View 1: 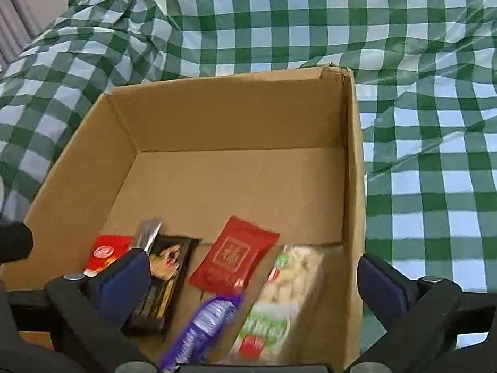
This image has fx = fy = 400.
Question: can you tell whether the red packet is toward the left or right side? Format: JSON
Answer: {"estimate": "left"}

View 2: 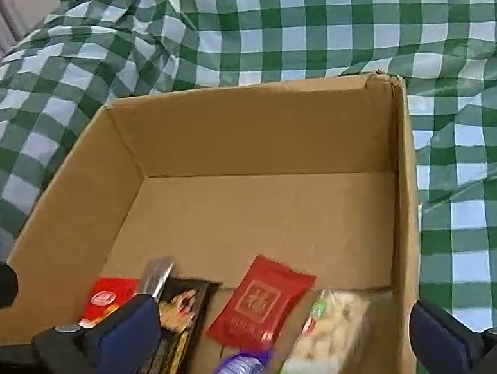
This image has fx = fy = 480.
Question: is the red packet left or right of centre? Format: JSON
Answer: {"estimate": "left"}

